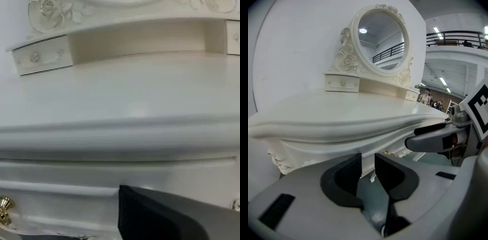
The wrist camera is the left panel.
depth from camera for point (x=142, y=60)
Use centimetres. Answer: 24.0 cm
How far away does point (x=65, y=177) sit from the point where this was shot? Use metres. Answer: 0.088 m
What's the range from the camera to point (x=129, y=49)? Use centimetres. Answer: 41.7 cm
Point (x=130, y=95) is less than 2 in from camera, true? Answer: No
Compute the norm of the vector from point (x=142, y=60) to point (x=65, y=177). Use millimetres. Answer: 215 mm
